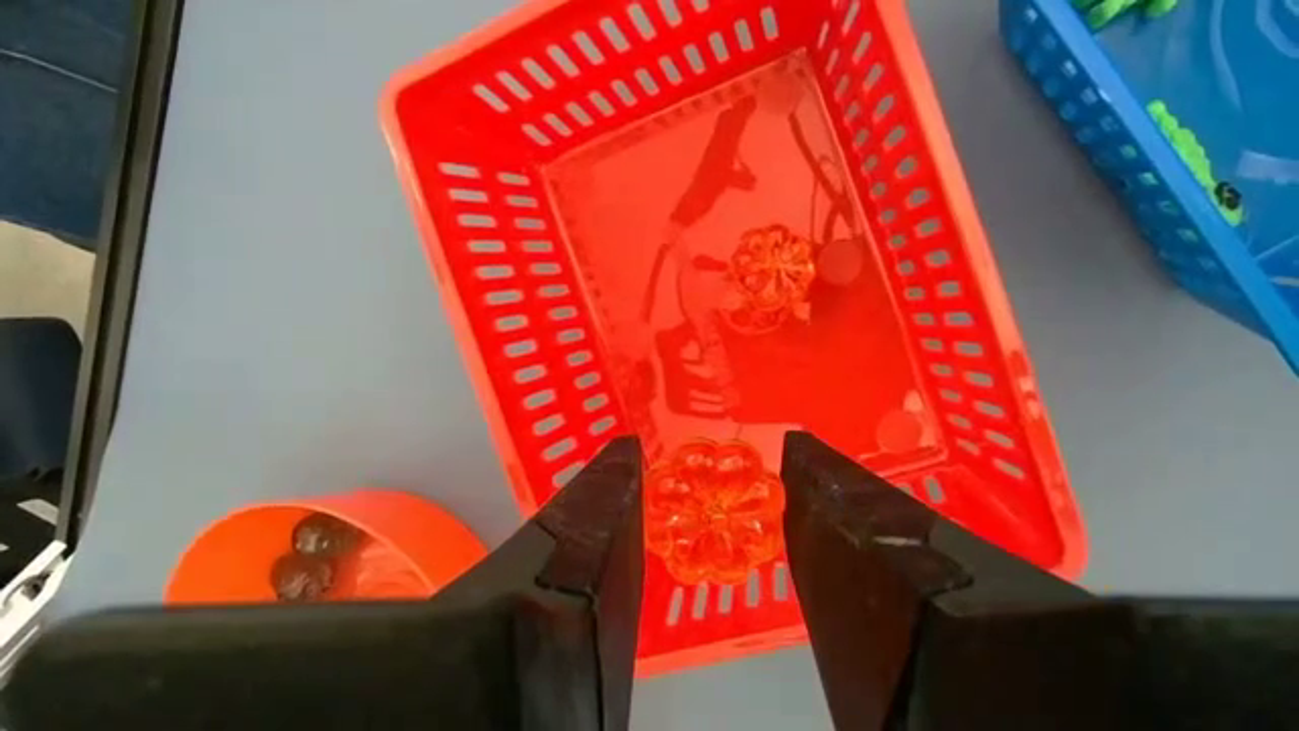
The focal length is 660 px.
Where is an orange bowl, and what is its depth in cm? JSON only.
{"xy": [421, 549], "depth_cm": 19.2}
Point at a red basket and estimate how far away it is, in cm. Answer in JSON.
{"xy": [624, 130], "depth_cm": 19.7}
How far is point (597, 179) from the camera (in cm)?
20.1
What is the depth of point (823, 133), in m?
0.182
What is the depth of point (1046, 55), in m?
0.141
